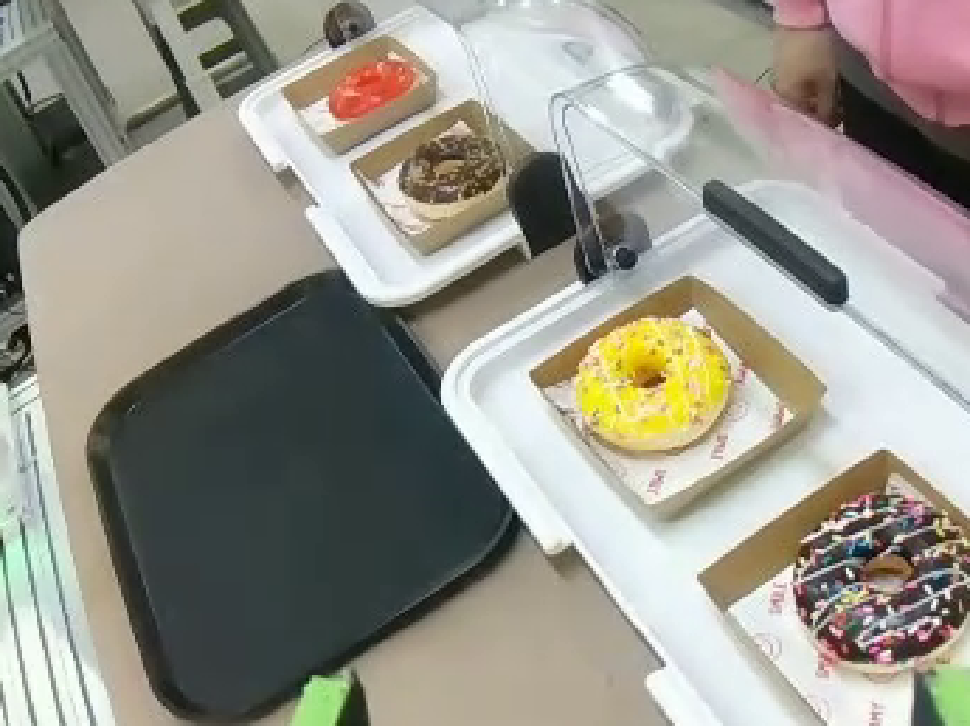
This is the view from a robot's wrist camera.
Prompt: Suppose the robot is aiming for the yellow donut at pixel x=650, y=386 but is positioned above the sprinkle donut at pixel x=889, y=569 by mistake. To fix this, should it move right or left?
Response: Left.

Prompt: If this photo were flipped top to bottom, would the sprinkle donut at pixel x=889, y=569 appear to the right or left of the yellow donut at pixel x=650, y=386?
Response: Right.

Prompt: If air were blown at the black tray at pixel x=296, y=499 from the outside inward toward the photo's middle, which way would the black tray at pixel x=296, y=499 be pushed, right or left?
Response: Right.

